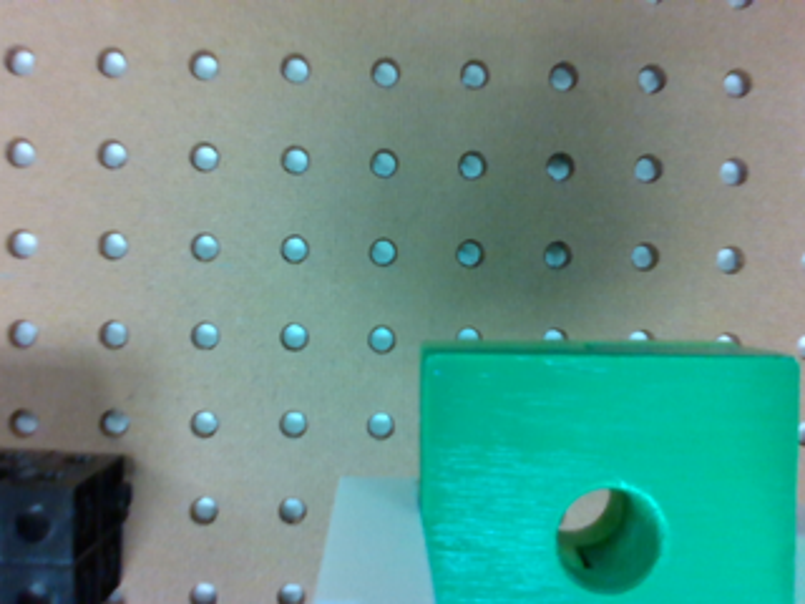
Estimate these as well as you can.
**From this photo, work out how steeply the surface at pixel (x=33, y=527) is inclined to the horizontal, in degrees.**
about 8 degrees

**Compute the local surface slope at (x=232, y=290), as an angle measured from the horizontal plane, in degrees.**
about 0 degrees

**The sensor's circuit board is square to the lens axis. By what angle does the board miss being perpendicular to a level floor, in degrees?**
about 86 degrees

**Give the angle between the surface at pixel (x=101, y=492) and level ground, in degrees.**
about 88 degrees

